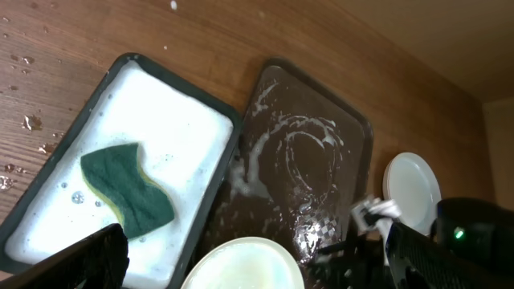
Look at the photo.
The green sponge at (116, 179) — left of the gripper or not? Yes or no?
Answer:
Yes.
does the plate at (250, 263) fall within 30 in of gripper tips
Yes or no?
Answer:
Yes.
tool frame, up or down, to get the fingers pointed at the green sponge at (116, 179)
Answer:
To aim directly at the green sponge at (116, 179), the end effector must shift, in its own frame, down.
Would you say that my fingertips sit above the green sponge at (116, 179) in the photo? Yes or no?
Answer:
No.
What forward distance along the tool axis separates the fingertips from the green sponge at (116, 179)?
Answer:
In the gripper's forward direction, the gap from the tips to the green sponge at (116, 179) measures 18.0 cm.
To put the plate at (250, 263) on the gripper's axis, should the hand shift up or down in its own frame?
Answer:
To aim directly at the plate at (250, 263), the end effector must shift, in its own frame, down.
